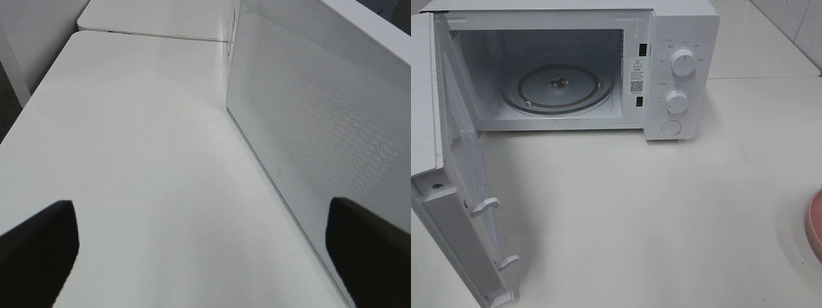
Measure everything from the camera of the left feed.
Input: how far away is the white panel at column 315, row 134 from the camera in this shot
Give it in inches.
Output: 12.6 in
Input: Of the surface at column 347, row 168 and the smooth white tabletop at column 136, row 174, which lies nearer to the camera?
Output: the surface at column 347, row 168
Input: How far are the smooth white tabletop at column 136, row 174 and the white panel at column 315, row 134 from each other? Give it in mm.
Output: 189 mm
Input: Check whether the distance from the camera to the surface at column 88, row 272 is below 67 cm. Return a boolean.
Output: true
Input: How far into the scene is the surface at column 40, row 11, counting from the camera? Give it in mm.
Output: 572 mm
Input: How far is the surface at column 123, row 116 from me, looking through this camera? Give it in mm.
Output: 478 mm
